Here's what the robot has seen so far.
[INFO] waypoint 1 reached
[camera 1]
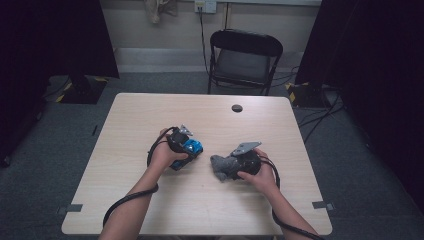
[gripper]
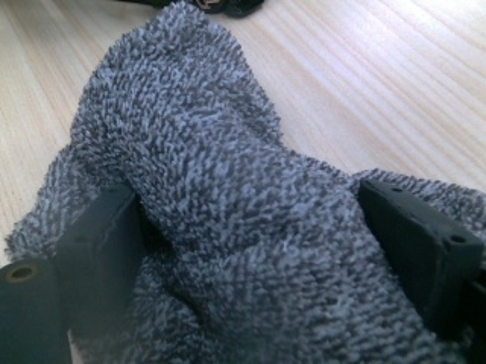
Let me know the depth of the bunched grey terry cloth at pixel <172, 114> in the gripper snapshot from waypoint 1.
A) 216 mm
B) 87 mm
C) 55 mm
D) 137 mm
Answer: B
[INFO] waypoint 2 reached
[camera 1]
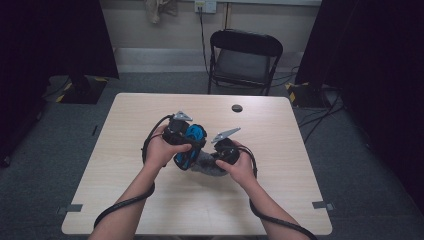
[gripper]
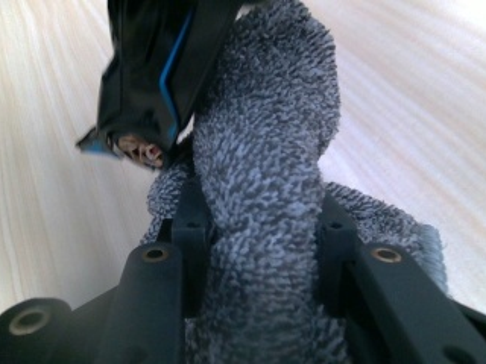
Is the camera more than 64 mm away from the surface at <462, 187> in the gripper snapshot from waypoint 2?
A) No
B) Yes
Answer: B
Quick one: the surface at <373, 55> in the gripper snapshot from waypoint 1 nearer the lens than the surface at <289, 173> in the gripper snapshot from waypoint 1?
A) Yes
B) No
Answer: B
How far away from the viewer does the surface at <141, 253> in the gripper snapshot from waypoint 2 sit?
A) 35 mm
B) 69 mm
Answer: B
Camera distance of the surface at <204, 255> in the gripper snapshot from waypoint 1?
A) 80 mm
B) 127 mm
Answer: A
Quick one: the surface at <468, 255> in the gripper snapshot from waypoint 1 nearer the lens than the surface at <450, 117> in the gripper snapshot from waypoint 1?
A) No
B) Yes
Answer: B
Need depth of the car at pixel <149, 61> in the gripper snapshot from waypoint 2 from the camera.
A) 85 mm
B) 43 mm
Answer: A
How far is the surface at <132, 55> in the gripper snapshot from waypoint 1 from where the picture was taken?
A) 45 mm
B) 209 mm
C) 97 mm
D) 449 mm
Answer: C
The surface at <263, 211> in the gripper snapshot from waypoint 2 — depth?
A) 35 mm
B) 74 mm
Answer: B
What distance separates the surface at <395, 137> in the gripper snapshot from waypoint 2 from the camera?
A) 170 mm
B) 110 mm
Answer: A
